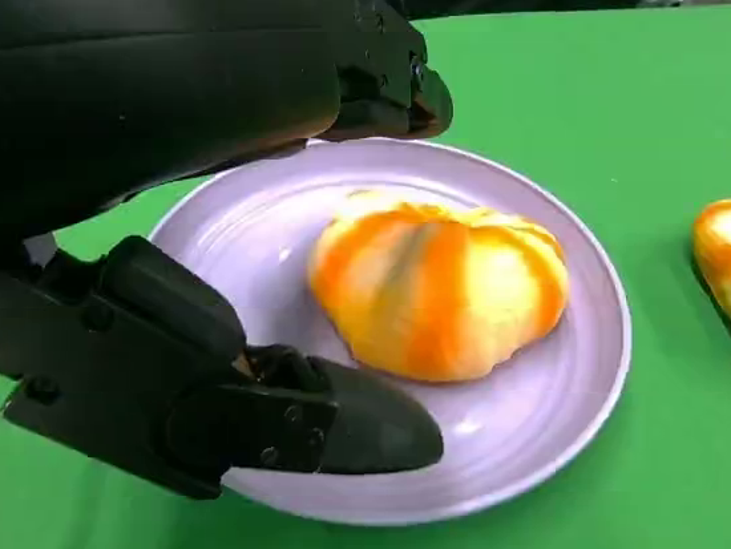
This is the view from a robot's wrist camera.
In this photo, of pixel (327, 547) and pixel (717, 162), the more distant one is pixel (717, 162).
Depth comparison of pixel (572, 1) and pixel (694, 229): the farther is pixel (572, 1).
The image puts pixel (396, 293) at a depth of 17.6 cm.
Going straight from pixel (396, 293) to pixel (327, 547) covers 8.2 cm.
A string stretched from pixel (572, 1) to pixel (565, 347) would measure 70.6 cm.
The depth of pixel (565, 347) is 19.8 cm.
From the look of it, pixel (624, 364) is 17.4 cm from the camera.
